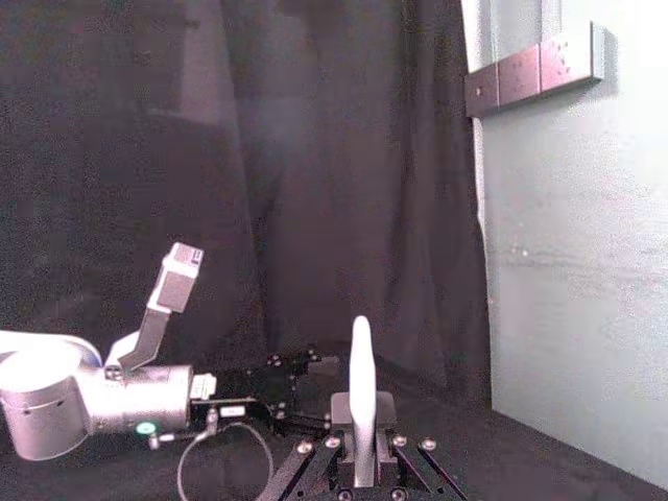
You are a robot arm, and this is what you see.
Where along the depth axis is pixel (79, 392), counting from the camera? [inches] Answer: 13.5 inches.
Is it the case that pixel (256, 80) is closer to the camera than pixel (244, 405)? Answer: No.
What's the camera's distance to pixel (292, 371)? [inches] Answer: 16.7 inches.
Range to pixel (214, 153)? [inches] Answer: 30.0 inches.
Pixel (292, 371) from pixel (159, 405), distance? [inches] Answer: 5.1 inches.
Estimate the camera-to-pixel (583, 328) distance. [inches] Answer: 28.6 inches.
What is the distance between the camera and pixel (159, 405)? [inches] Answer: 14.1 inches.
